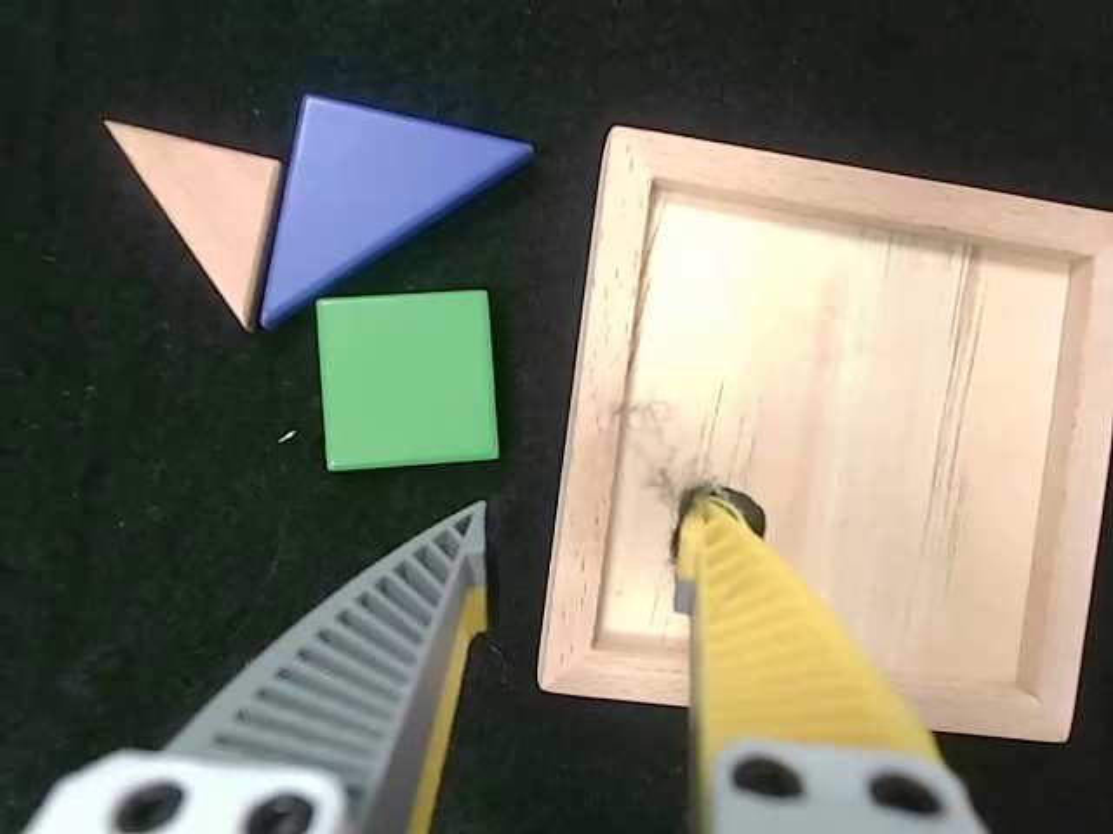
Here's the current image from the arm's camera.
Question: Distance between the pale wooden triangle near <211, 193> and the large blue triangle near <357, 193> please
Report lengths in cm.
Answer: 3 centimeters.

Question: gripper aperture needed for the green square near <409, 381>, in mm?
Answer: 35 millimeters.

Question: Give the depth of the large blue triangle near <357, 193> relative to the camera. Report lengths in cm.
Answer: 16 centimeters.

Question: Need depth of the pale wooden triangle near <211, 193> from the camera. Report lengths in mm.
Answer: 161 millimeters.

